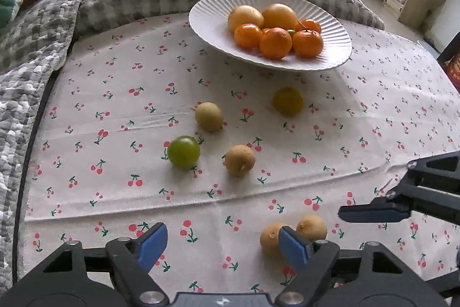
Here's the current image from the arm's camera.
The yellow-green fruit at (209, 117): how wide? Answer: 0.025 m
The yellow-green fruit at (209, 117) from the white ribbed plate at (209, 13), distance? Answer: 0.171 m
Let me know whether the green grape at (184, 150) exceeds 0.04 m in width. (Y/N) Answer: N
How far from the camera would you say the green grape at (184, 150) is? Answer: 0.195 m
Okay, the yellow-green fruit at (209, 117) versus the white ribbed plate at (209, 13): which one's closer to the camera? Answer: the yellow-green fruit
